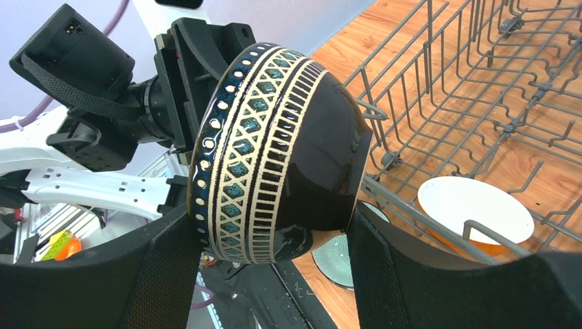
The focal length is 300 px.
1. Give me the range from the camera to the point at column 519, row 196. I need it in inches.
Somewhere near 15.8 in.
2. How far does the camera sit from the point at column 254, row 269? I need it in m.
The depth is 0.502 m.
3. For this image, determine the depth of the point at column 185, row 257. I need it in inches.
4.2 in from the camera.
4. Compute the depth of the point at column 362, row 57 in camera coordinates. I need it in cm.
66.9 cm or so.
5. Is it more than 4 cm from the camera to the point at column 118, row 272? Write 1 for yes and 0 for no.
1
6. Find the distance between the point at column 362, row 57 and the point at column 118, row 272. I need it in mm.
Roughly 691 mm in a straight line.
